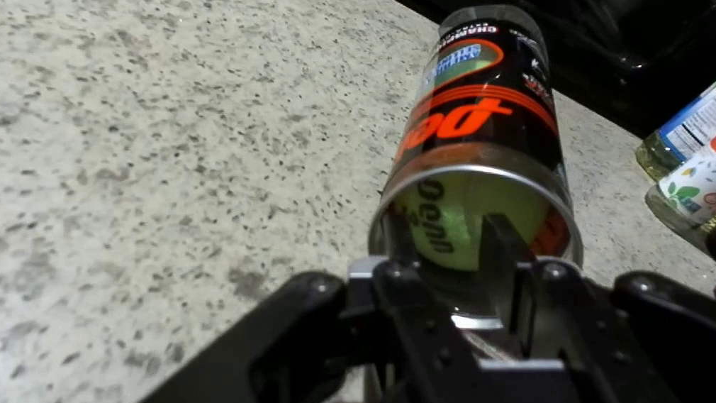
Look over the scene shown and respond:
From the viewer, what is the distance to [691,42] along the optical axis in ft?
1.650

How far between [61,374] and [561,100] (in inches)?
19.68

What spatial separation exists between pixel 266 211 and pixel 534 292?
117mm

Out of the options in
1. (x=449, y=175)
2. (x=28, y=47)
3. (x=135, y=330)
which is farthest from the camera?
(x=28, y=47)

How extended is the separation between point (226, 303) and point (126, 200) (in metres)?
0.050

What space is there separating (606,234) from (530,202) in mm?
222

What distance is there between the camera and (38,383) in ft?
0.424

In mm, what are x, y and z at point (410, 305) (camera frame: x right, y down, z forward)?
(10, 21, 106)

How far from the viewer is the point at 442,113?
210 mm

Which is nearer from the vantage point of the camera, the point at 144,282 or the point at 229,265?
the point at 144,282

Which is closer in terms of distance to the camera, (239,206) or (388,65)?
(239,206)

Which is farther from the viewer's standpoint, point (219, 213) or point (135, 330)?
point (219, 213)

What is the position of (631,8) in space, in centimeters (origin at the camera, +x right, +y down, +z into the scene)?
(30.4, -21.5, 57.7)

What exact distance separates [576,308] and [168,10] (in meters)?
0.251

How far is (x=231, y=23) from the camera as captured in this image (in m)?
0.296

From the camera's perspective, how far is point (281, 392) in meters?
0.103

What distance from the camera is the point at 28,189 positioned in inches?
6.39

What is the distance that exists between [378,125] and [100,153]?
15.9 centimetres

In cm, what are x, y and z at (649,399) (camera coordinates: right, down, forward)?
(4.3, 2.9, 7.8)

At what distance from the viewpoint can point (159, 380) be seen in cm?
14.5

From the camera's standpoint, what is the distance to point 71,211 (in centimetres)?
16.5

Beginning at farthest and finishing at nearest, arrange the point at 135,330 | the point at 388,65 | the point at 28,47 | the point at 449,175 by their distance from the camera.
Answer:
the point at 388,65 > the point at 28,47 > the point at 449,175 > the point at 135,330

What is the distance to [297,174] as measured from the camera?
0.235 metres
